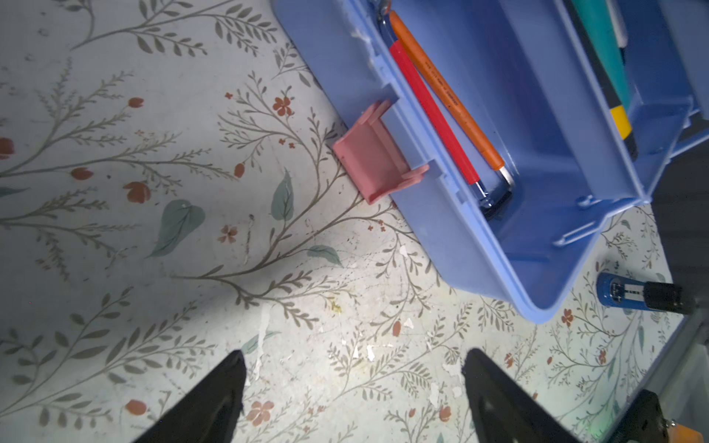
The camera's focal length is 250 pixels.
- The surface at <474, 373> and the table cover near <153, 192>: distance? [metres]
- Roughly 0.175 m in a straight line.
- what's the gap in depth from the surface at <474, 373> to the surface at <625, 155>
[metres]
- By about 0.060 m.
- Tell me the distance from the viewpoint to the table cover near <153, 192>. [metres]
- The camera is 0.138 m from the table cover near <153, 192>.
